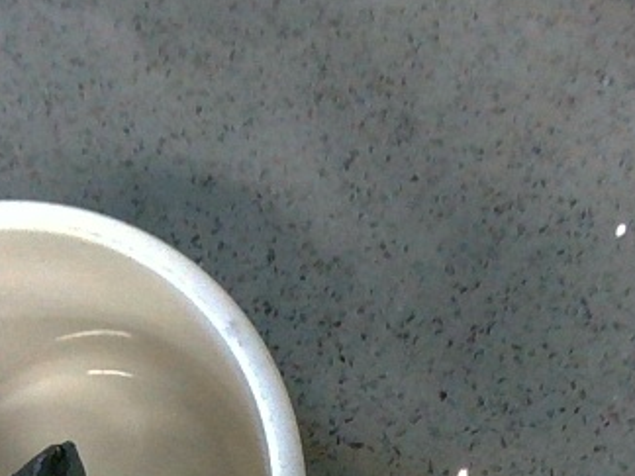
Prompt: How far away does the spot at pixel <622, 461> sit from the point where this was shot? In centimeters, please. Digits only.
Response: 21.2

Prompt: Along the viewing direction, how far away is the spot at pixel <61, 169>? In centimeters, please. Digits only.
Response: 23.3

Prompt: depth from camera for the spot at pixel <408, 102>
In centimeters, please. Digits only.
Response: 25.2

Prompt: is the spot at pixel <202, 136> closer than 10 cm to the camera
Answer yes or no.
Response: No.

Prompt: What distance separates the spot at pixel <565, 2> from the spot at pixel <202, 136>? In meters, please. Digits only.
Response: 0.133

